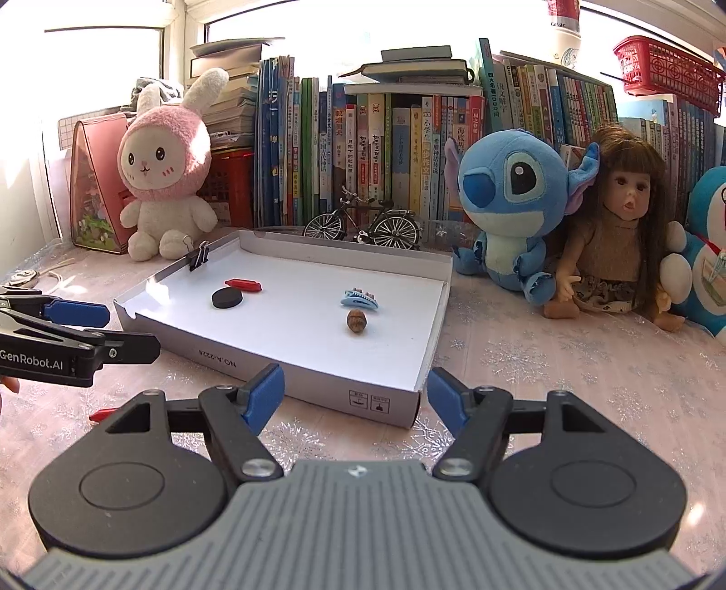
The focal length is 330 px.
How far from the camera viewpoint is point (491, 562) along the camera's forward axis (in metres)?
0.033

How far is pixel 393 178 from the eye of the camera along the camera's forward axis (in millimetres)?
516

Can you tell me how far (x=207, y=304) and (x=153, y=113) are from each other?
0.307 metres

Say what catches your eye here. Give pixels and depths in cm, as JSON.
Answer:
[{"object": "brown acorn-like nut", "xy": [356, 321], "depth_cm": 29.6}, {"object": "black disc", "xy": [227, 298], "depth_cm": 33.6}, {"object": "shallow white box lid", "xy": [363, 395], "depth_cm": 20.4}, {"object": "black binder clip", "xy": [198, 259], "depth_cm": 38.6}, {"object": "doll", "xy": [631, 236], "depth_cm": 30.7}, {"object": "light blue hair clip", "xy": [360, 298], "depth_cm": 33.3}]

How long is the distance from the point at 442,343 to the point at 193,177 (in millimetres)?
406

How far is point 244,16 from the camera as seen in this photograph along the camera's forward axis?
2.001ft

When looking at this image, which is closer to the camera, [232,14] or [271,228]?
[271,228]

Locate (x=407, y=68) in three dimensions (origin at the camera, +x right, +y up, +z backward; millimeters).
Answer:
(68, 307, -397)

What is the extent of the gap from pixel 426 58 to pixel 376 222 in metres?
0.261

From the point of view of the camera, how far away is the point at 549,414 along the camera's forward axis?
7.3cm

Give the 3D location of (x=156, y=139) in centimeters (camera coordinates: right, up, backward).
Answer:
(-28.4, 21.1, -38.2)

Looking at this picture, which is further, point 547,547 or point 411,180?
point 411,180

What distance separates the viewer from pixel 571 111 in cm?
39.3

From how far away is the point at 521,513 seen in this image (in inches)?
1.62

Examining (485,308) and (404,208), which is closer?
(485,308)

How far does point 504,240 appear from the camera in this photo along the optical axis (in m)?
0.357

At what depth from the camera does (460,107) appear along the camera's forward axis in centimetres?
42.3

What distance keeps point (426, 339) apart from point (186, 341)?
0.205 metres
